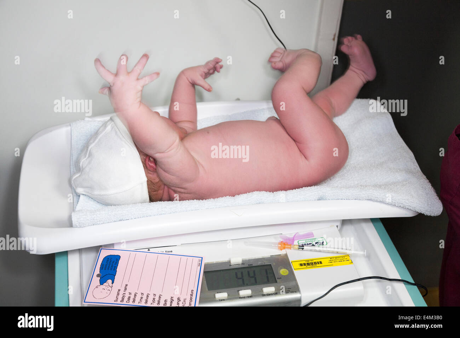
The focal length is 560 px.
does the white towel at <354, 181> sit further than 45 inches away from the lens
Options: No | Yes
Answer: No
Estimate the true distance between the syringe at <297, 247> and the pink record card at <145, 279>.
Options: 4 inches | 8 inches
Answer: 8 inches
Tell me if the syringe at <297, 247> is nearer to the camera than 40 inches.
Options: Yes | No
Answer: Yes
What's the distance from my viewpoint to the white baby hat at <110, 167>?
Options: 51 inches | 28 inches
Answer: 28 inches
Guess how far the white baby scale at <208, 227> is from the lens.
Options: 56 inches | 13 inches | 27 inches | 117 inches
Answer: 27 inches
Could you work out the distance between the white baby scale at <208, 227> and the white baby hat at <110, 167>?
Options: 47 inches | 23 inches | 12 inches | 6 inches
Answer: 6 inches
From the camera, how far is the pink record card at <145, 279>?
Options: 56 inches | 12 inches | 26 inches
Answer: 26 inches
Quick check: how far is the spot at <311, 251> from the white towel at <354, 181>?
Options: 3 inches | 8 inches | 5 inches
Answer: 5 inches
